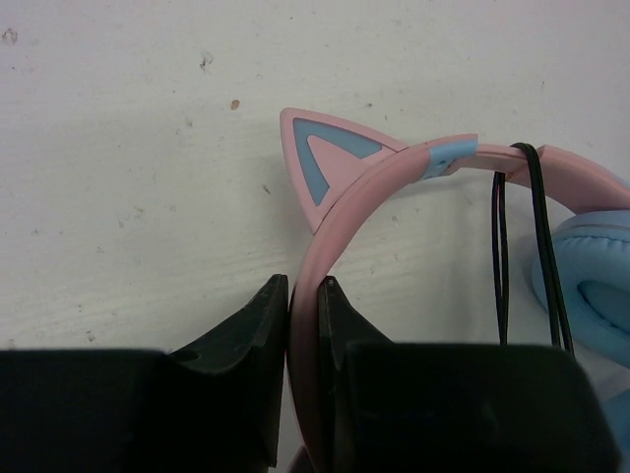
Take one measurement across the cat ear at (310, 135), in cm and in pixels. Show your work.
Actual span ~ 3.8 cm
Edges: (286, 108), (352, 181)
Apparent span = sqrt((352 - 286)**2 + (181 - 108)**2) = 98 px
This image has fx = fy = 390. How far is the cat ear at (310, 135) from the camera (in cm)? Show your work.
Depth = focal length * actual span / apparent span = 390 * 3.8 / 98 = 15.1 cm
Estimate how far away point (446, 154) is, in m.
0.152
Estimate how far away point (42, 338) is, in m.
0.160
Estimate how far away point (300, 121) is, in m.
0.145
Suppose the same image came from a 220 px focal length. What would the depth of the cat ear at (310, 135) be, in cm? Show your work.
Depth = focal length * actual span / apparent span = 220 * 3.8 / 98 = 8.5 cm
